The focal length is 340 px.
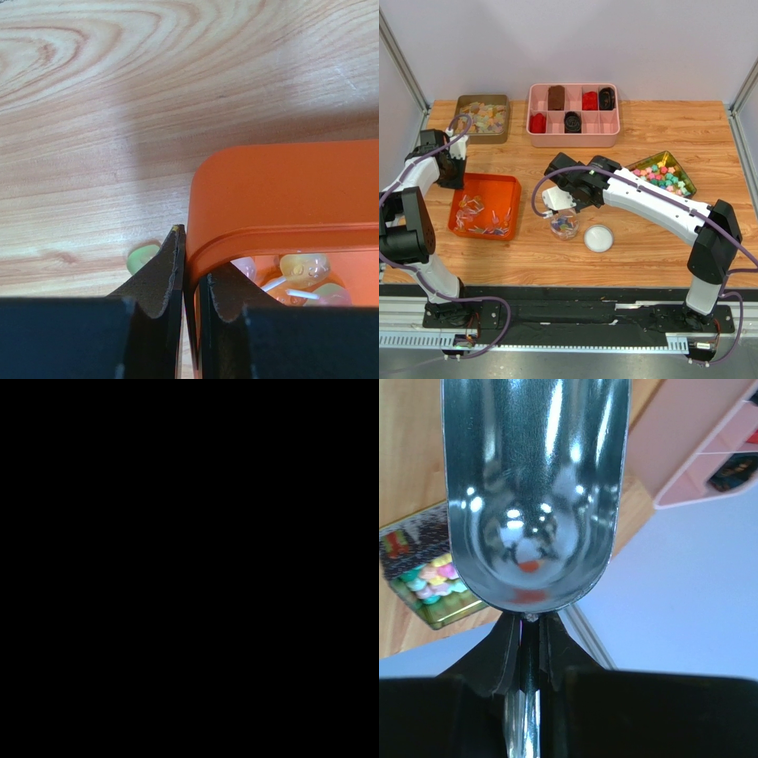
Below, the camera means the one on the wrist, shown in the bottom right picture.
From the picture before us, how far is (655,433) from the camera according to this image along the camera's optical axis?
1.185 feet

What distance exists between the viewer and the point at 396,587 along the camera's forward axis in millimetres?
337

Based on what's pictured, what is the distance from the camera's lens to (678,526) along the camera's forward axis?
627mm

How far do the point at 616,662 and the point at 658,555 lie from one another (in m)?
0.287

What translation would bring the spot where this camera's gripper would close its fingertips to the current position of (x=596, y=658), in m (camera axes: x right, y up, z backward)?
(0.081, -0.190, -0.648)

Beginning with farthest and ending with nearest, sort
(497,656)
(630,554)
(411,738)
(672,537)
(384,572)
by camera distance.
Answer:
(630,554)
(672,537)
(384,572)
(497,656)
(411,738)

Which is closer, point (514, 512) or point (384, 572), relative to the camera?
point (514, 512)

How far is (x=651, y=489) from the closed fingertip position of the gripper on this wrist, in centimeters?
27.3

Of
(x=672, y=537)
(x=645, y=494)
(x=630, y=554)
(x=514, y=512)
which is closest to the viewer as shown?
(x=514, y=512)

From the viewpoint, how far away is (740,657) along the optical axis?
0.592 metres

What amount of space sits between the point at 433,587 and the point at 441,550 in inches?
5.22

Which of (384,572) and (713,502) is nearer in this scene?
(384,572)

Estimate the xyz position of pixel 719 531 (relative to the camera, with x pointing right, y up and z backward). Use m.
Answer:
(0.240, 0.061, -0.577)

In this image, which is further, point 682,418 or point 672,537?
point 672,537

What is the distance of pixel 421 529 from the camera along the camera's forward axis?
30.0cm

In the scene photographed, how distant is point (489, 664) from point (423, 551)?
24.4cm

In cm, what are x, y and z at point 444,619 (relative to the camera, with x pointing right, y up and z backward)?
(-16.5, -6.8, -43.8)

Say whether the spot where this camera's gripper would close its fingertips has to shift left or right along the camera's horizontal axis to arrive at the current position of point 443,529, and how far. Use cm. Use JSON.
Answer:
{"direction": "left", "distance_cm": 9.7}

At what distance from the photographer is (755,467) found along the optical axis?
1.628 ft

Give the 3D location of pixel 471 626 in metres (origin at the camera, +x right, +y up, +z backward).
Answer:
(-0.189, -0.111, -0.638)

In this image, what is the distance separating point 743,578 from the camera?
564 mm

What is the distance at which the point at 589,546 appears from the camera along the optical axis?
0.368 ft

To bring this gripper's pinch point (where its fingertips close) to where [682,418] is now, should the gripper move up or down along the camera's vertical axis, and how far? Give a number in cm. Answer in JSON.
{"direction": "up", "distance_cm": 16.0}

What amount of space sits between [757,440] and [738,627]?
290 mm

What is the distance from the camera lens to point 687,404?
329 mm

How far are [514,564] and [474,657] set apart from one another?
0.035 m

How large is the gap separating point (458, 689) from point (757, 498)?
1.911 ft
